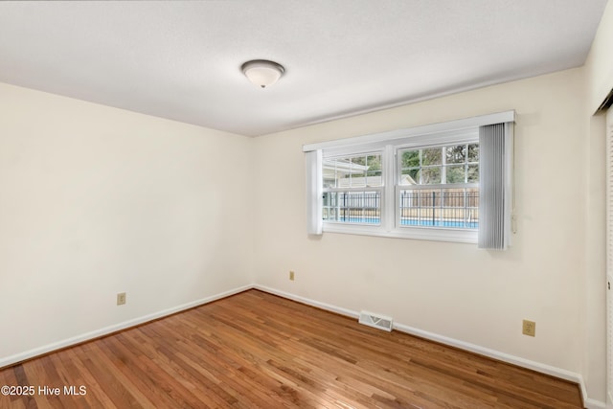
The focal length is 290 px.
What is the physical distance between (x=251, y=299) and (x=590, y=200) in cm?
365

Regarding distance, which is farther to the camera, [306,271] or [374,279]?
[306,271]

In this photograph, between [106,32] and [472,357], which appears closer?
[106,32]

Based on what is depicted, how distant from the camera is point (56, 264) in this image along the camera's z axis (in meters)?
2.67

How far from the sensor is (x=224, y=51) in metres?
1.91

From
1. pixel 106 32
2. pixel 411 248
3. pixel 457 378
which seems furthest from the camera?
pixel 411 248

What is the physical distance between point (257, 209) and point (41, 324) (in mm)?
2678

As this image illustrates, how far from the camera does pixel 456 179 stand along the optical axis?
107 inches

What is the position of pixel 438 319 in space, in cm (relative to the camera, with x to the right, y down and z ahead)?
(128, 112, 278)

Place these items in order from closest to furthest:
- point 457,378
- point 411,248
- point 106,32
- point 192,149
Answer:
point 106,32, point 457,378, point 411,248, point 192,149

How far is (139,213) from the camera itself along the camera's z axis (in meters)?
3.22

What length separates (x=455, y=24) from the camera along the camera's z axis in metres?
1.63

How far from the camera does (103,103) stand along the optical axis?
2900 millimetres

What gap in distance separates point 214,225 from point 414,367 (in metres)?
2.91

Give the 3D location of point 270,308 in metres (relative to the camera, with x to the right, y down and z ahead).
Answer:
(-0.46, 1.34, 3.65)

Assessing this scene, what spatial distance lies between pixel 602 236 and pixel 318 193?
101 inches

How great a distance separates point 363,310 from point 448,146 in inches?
78.3

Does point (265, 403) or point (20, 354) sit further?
point (20, 354)

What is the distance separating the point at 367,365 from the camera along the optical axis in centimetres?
240

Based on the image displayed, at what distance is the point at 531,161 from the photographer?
2.31 metres

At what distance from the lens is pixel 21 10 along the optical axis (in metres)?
1.48

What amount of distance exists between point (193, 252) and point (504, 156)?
355cm

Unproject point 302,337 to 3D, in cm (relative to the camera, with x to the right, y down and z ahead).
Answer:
(-4, 135, 289)
